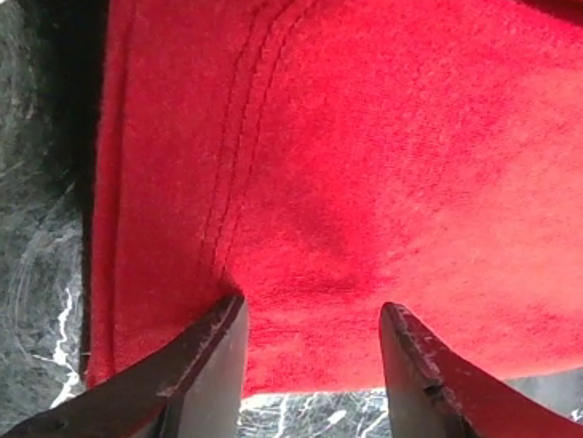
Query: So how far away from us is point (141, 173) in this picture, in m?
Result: 0.116
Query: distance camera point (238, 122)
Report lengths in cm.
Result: 11.6
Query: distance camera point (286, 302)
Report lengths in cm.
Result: 15.3
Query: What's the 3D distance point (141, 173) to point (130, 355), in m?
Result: 0.052
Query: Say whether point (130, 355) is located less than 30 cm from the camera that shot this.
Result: yes
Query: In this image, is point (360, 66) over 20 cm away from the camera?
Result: no
